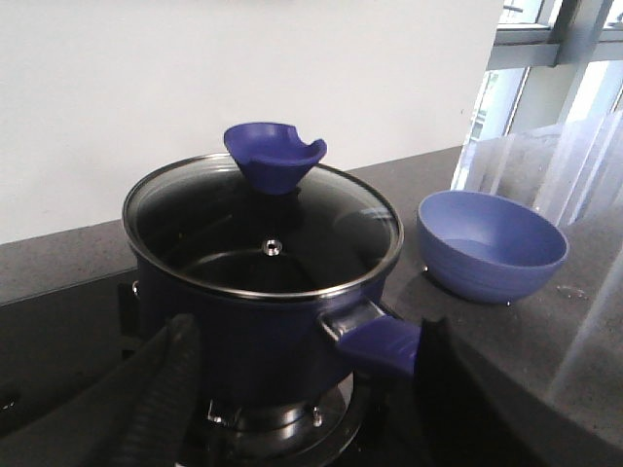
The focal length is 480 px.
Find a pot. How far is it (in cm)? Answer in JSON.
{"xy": [279, 272], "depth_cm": 24.4}
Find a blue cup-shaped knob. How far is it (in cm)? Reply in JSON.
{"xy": [269, 145], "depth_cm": 29.0}
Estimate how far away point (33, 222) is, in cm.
48.3
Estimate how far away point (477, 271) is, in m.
0.435
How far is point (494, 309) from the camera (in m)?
0.485
